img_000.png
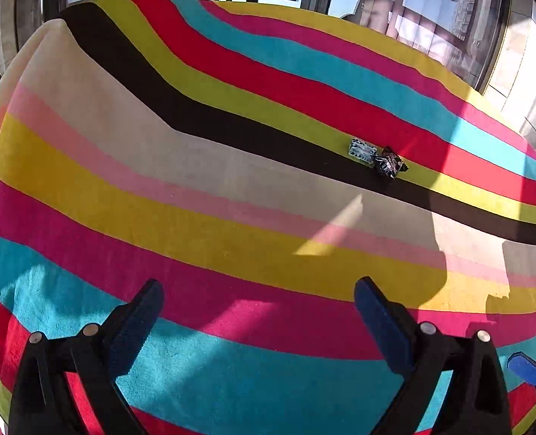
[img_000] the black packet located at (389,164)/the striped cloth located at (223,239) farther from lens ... the black packet
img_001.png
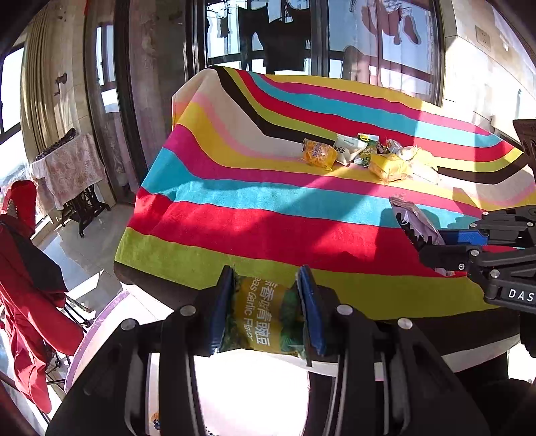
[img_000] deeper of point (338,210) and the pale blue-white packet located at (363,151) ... the pale blue-white packet located at (363,151)
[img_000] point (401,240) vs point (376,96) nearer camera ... point (401,240)
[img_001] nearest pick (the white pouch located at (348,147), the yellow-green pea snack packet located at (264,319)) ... the yellow-green pea snack packet
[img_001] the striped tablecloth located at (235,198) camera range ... 24.9 cm
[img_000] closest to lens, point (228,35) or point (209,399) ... point (209,399)
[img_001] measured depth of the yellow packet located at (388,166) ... 26.9 cm
